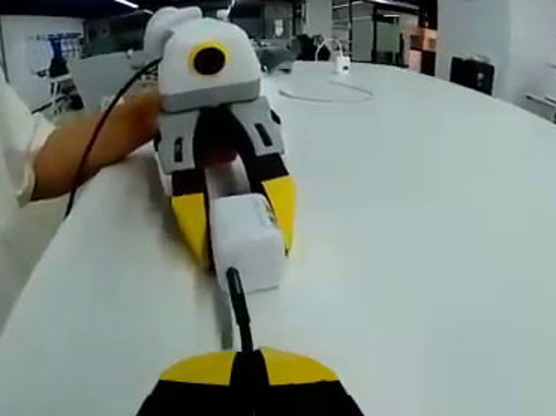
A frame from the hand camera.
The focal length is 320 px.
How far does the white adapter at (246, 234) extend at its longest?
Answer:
0.056 m
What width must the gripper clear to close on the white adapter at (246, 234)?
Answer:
0.037 m
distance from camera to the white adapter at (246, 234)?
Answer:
0.160 m
